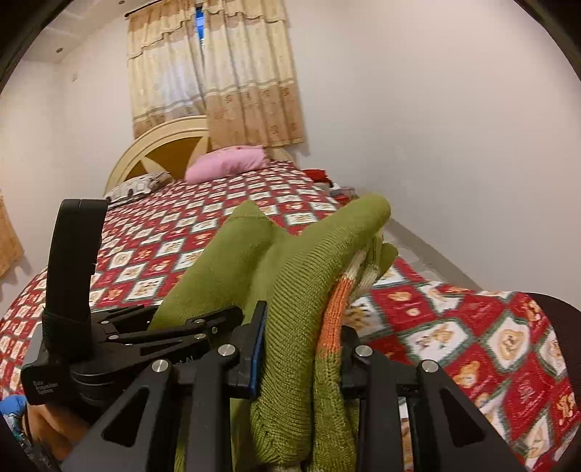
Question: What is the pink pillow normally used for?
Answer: Resting the head on

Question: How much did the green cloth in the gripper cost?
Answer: The photo can't tell us what the green cloth cost.

Question: Which is the more faraway one, the point at 290,291 or the curtains at 214,73?
Answer: the curtains

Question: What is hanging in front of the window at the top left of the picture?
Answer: Patterned beige curtains

